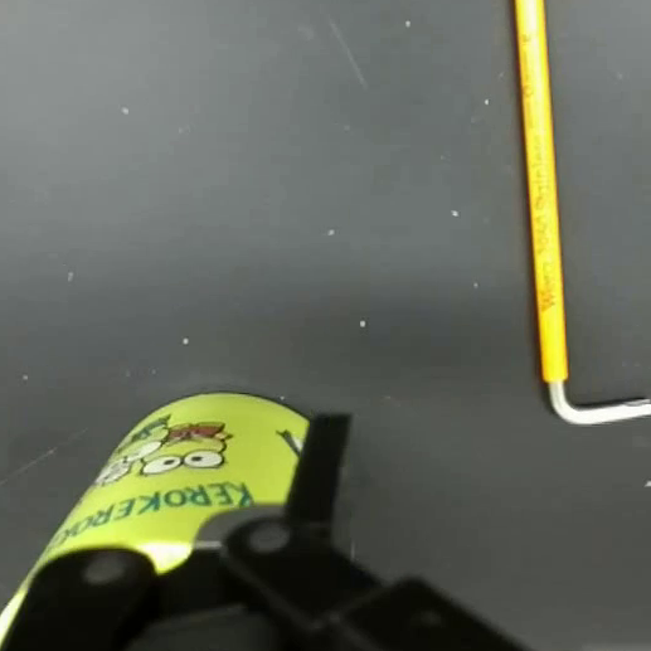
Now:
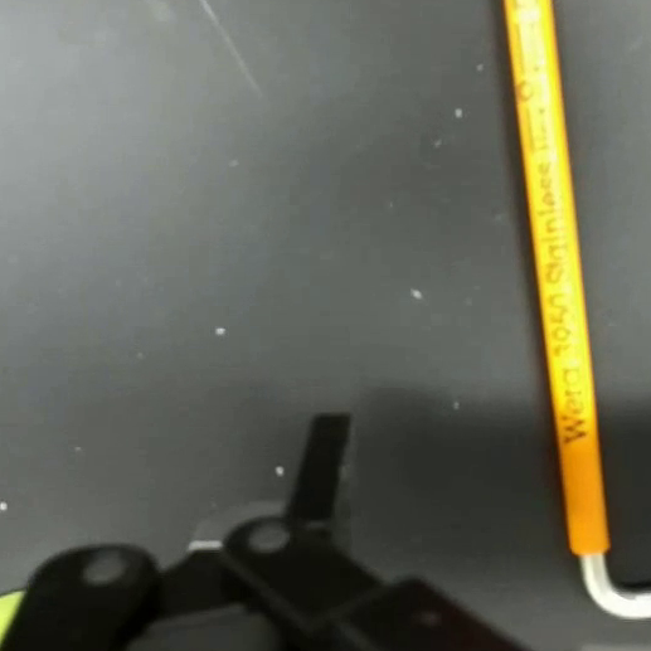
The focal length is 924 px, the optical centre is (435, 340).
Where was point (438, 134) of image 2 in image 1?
[473, 114]
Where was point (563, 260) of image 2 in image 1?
[546, 194]
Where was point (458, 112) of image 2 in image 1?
[486, 101]
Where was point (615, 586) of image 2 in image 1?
[569, 404]
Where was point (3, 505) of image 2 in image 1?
[185, 340]
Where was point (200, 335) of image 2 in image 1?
[317, 236]
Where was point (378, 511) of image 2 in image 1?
[423, 352]
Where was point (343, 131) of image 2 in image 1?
[414, 110]
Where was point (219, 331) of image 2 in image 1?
[330, 232]
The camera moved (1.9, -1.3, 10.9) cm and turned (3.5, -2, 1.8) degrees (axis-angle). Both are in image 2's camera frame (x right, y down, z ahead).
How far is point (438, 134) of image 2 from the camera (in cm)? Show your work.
Same point in image 1: (473, 114)
Lens distortion: small
With the camera's turn undone = (473, 114) rotated by (-3.5, 2, -1.8) degrees = (499, 171)
Disparity in x = 499 − 438 = 61 px
Pixels from centre = 499 − 435 = 64 px
Depth = (focal length × move right − pixels from centre × move ahead) / disparity = (924 × 1.9 − 64 × 10.9) / 61 = (1755.6 − 697.6) / 61 = 1058 / 61 = 17.3 cm
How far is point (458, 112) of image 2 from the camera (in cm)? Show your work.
Same point in image 1: (486, 101)
Lens distortion: small
With the camera's turn undone = (486, 101) rotated by (-3.5, 2, -1.8) degrees = (511, 158)
Disparity in x = 511 − 458 = 53 px
Pixels from centre = 511 − 435 = 76 px
Depth = (focal length × move right − pixels from centre × move ahead) / disparity = (924 × 1.9 − 76 × 10.9) / 53 = (1755.6 − 828.4) / 53 = 927.2 / 53 = 17.5 cm
